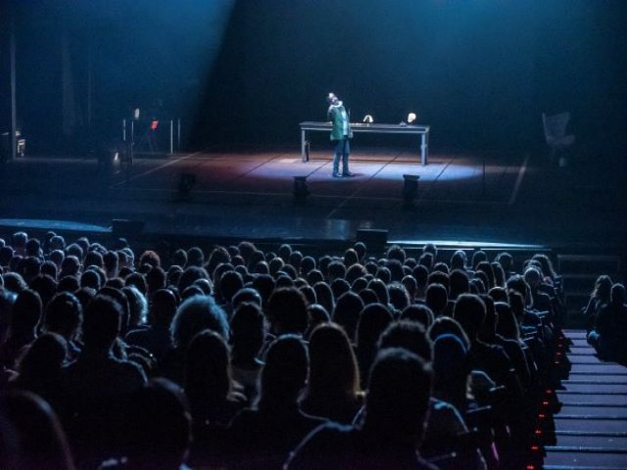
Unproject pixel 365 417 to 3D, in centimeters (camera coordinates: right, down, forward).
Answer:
(15, 53, 291)

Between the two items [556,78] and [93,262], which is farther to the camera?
[556,78]

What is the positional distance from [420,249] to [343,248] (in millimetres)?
1007

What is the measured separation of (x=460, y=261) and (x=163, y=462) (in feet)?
23.7

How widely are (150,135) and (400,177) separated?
779 centimetres

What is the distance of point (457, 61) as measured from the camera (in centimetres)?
2512

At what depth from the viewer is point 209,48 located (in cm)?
2598

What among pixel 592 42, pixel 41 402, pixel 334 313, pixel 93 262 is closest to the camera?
pixel 41 402

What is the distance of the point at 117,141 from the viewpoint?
1966cm

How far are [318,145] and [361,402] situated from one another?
21412mm

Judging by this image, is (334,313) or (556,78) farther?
(556,78)

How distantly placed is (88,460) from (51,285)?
9.26ft

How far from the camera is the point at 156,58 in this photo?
25516 mm

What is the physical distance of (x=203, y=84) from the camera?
26.2 metres

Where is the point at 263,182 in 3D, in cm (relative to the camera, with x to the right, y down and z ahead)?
(-92, -96, 1822)

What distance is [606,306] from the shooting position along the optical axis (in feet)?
28.5

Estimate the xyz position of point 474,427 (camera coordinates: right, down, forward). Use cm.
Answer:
(67, 80, 412)

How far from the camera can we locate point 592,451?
234 inches

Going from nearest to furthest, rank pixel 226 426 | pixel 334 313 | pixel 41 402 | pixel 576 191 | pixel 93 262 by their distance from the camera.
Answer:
pixel 41 402 → pixel 226 426 → pixel 334 313 → pixel 93 262 → pixel 576 191

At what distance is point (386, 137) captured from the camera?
83.3 ft

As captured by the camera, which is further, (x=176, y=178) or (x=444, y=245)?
(x=176, y=178)

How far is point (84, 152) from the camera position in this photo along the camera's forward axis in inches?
894

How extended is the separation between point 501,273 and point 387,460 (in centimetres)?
622
